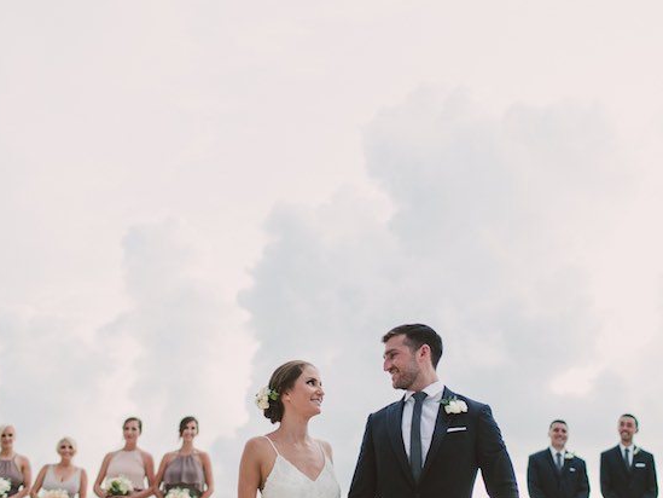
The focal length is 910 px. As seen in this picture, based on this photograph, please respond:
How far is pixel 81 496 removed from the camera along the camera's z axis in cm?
1632

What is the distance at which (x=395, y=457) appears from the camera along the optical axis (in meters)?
6.29

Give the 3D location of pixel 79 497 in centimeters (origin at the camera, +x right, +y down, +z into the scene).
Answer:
(-448, 442, 1630)

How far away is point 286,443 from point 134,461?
9.73 meters

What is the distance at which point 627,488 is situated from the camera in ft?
49.0

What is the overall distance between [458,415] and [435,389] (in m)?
0.26

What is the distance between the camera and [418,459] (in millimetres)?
6196

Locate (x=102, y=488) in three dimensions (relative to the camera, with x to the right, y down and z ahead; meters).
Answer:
(-3.94, 4.13, 15.77)

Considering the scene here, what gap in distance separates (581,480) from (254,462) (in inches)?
382

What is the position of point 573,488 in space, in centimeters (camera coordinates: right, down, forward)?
(399, 397, 1495)

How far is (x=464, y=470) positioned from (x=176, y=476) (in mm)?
10319

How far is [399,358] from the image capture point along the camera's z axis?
20.8 ft

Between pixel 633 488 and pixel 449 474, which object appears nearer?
pixel 449 474

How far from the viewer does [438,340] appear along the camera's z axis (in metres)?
6.53

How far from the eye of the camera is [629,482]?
49.0ft

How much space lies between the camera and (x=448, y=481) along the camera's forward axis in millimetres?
6177

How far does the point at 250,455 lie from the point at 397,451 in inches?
48.8

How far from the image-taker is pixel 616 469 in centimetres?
1515

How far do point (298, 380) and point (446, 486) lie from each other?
4.78ft

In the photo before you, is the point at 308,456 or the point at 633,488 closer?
the point at 308,456

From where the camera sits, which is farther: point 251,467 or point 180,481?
point 180,481
